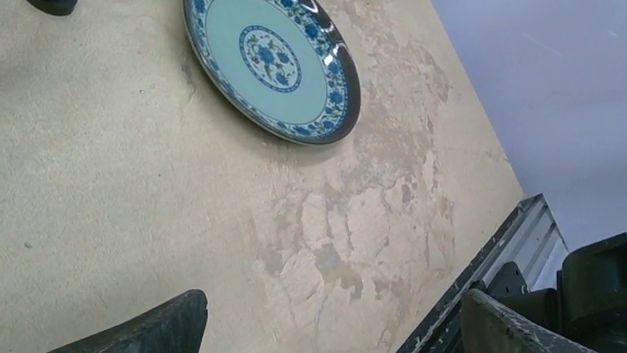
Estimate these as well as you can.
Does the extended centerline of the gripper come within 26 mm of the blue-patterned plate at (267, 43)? no
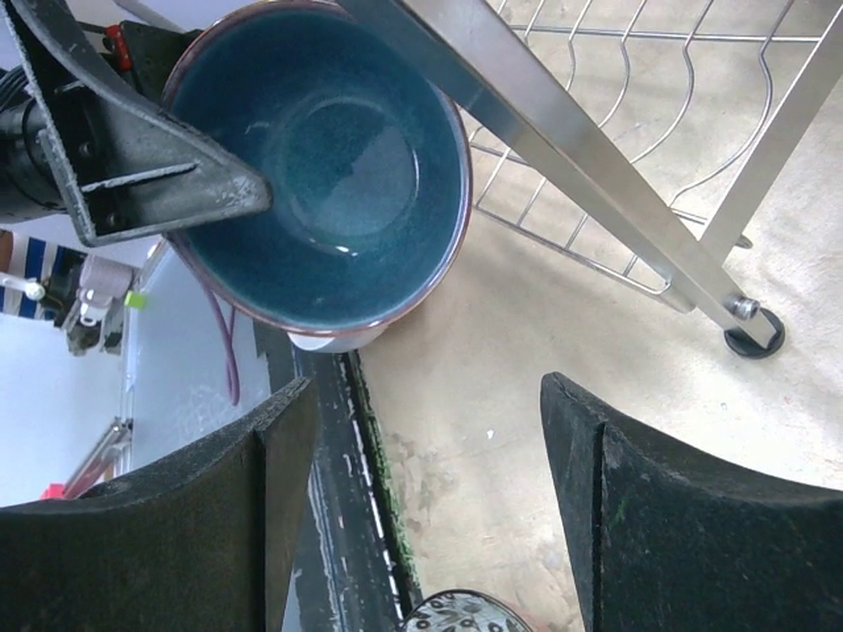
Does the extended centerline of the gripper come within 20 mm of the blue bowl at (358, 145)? no
